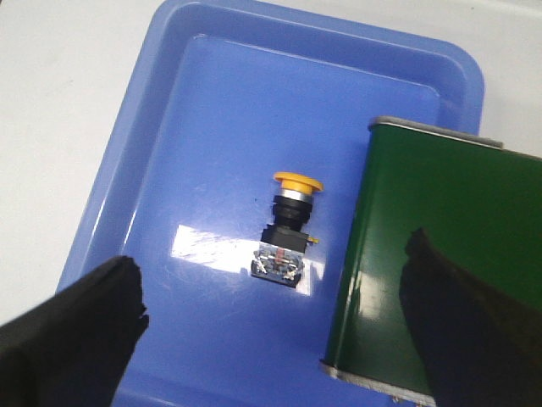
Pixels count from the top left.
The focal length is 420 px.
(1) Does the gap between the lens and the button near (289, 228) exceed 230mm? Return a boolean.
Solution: True
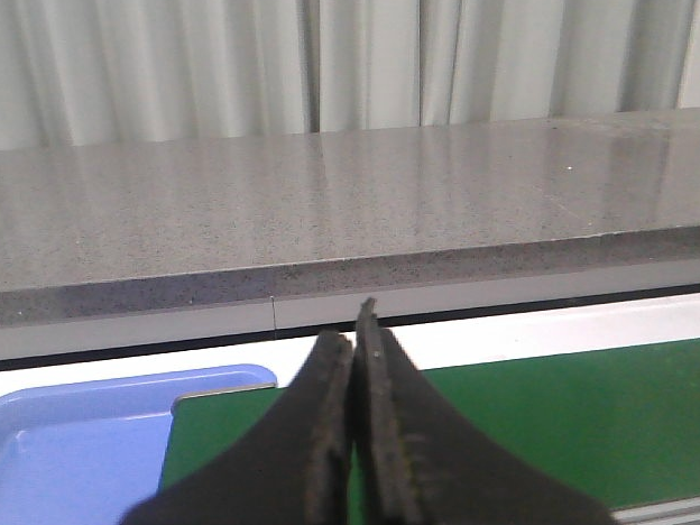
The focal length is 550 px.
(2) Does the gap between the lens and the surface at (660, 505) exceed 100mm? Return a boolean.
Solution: True
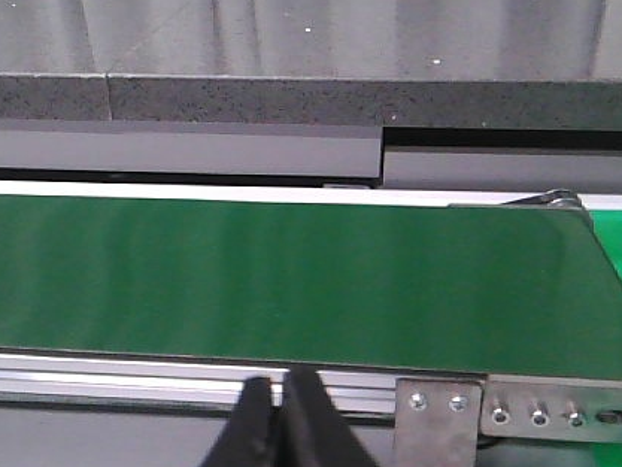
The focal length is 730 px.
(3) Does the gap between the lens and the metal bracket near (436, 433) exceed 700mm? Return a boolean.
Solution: False
